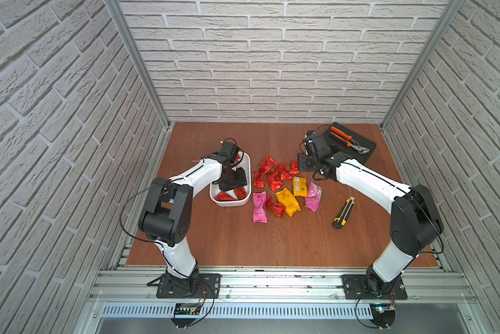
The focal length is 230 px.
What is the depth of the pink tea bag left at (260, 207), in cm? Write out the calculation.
Edge pixels: (260, 192), (260, 222)
True size: about 11.5 cm
Size in pixels = 222 - 192 = 30 px
Distance from the camera = focal length * true size / size in pixels = 230 * 11.5 / 30 = 88.2 cm
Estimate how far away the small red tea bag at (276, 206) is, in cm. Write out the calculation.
Edge pixels: (267, 197), (284, 214)
True size: about 9.2 cm
Size in pixels = sqrt((284 - 267)^2 + (214 - 197)^2) = 24 px
Distance from the camera = focal length * true size / size in pixels = 230 * 9.2 / 24 = 88.2 cm
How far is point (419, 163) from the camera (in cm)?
99.9
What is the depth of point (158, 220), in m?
0.487
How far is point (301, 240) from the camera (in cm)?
85.8
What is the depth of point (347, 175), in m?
0.602
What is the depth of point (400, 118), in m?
1.145
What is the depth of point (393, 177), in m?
1.033
